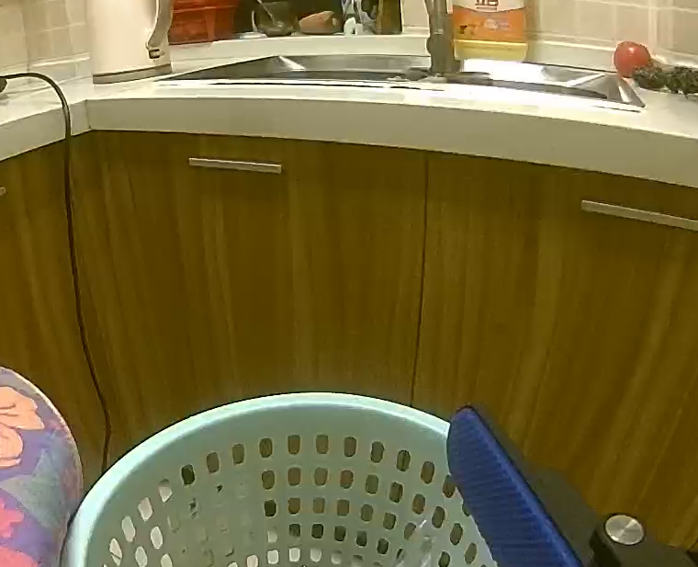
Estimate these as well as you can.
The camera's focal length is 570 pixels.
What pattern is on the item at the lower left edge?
It has a colourful floral pattern in pink, orange and purple.
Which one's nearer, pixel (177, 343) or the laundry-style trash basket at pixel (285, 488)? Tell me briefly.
The laundry-style trash basket at pixel (285, 488) is the nearer one.
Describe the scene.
This is a kitchen with wood-grain cabinets under a pale countertop that holds a metal sink, a white kettle-like appliance and a round red item. A light green plastic basket with holes stands in front of the cabinets. A blue and black gripper jaw reaches in from the lower right, and a colourful floral item is at the lower left.
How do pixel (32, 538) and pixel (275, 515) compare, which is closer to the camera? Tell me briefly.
Pixel (32, 538), it seems.
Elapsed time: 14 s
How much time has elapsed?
14 seconds
